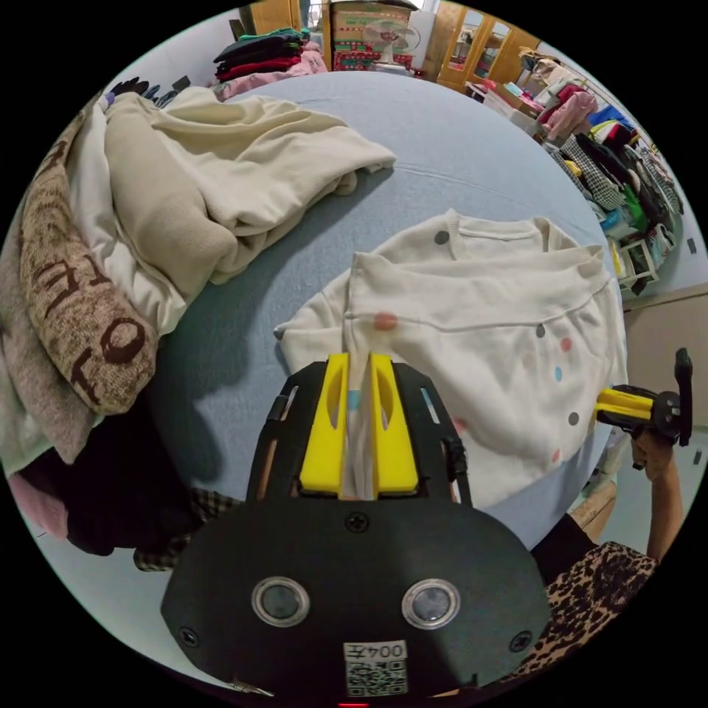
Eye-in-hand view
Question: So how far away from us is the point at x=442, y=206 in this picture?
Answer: The depth of the point at x=442, y=206 is 0.223 metres.

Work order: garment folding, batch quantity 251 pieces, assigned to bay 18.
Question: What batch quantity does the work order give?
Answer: 251 pieces

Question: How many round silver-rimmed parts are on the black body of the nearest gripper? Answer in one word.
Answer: Two

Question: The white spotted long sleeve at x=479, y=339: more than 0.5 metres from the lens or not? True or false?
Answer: False

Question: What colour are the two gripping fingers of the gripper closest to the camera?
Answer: The gripping fingers are yellow.

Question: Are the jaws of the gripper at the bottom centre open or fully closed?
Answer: Slightly open

